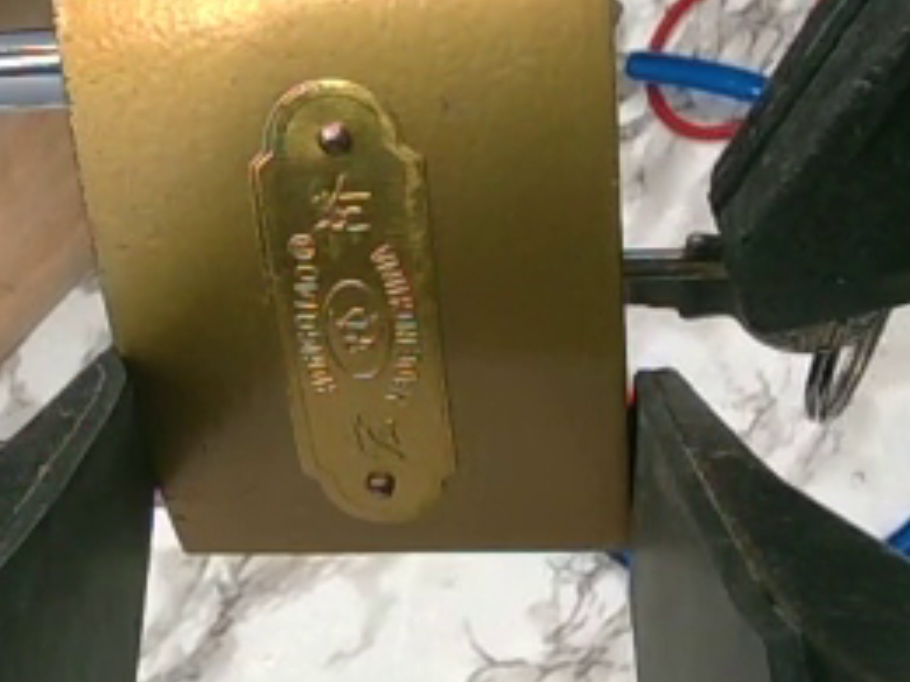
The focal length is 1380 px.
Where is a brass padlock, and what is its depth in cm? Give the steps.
Pixel: (351, 155)
Opposite edges: (100, 264), (617, 239)
Span in the image = sqrt((617 - 100)^2 + (264 - 239)^2) = 518 px
Physical span ≈ 4.9 cm
Depth = focal length * physical span / span in the image = 1380 * 4.9 / 518 = 13.1 cm
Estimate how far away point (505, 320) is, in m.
0.13
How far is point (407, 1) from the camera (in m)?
0.12
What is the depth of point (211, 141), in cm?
12.5
